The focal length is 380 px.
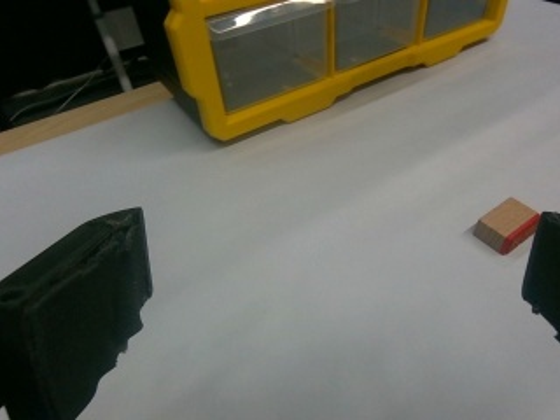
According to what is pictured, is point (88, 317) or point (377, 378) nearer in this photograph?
point (88, 317)

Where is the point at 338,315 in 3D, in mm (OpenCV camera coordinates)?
(34, 61, 218)

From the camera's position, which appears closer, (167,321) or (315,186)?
(167,321)

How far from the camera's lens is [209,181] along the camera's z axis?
32.0 centimetres

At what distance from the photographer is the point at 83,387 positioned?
0.068m

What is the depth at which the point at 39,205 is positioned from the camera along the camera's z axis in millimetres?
318

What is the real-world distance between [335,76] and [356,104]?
0.116 feet

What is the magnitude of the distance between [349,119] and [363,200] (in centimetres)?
11.6

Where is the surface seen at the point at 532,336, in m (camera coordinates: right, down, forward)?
(0.136, 0.068, 0.195)

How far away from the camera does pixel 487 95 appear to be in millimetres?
374

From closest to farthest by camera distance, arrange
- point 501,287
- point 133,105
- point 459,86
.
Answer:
point 501,287 < point 459,86 < point 133,105

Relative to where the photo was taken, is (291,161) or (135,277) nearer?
(135,277)

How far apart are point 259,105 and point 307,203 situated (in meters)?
0.116

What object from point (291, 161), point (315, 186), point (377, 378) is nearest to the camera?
point (377, 378)

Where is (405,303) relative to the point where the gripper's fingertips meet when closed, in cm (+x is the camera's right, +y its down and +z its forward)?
(5.7, 4.7, 10.5)

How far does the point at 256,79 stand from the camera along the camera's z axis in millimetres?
334

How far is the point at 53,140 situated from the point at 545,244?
420 millimetres

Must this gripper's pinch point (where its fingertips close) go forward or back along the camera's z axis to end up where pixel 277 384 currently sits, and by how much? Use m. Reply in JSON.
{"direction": "forward", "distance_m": 0.082}

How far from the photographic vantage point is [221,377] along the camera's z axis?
200 millimetres

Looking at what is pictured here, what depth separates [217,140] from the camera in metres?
0.360

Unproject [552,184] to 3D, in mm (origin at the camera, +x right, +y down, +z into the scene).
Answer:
(206, -19, 274)

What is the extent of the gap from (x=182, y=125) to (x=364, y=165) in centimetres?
18.9

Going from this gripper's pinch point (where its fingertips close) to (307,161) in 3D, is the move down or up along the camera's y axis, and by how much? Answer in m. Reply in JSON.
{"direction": "up", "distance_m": 0.049}

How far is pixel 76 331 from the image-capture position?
6.6 centimetres

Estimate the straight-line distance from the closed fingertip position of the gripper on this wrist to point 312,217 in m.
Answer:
0.164

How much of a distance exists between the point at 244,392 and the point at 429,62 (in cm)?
39.9

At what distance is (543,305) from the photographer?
79 millimetres
